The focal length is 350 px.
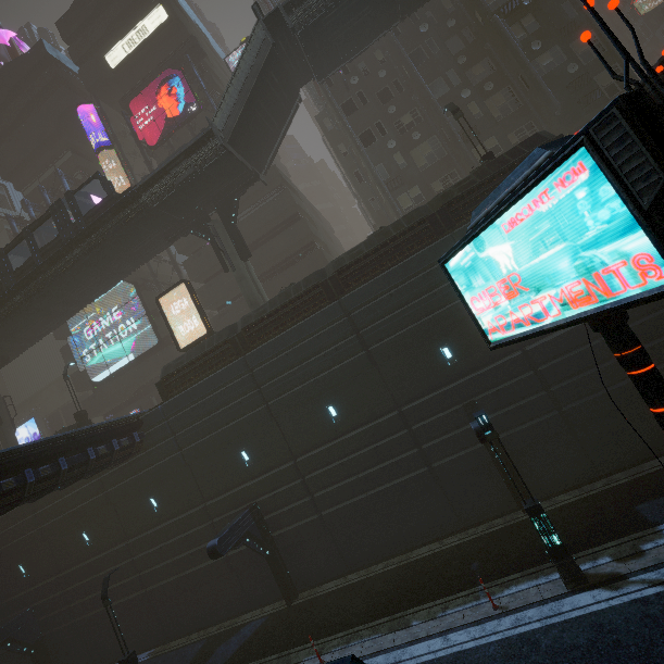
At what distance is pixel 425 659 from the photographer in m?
10.5

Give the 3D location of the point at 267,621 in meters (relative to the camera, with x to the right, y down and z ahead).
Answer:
(-3.04, 13.76, 16.79)

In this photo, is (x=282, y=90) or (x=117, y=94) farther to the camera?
(x=117, y=94)

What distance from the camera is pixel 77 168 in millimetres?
37201

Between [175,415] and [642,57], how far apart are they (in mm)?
21457

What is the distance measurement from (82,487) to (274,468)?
1284cm

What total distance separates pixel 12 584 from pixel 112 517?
32.5ft

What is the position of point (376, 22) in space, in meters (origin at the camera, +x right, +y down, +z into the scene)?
(2.69, -18.60, 20.59)

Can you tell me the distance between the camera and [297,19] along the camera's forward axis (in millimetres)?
18540

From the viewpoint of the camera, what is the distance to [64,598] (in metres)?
21.9

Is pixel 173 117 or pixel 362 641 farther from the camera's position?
pixel 173 117

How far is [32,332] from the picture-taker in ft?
91.8

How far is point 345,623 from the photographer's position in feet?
45.4

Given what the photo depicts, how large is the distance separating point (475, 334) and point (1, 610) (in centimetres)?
3441

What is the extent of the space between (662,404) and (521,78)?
29.7 m

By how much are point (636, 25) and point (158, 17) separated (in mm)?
67257

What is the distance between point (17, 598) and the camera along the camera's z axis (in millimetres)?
22922

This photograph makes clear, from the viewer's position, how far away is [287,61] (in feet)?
69.7

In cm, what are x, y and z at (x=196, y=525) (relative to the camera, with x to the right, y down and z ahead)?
(-744, 1060, 1930)

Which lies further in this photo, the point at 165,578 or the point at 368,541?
the point at 165,578

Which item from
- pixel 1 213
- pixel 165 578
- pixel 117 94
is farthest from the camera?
pixel 1 213

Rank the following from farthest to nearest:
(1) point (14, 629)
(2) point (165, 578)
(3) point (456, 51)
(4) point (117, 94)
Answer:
(4) point (117, 94), (3) point (456, 51), (1) point (14, 629), (2) point (165, 578)

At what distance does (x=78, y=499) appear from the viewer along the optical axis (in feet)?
70.6
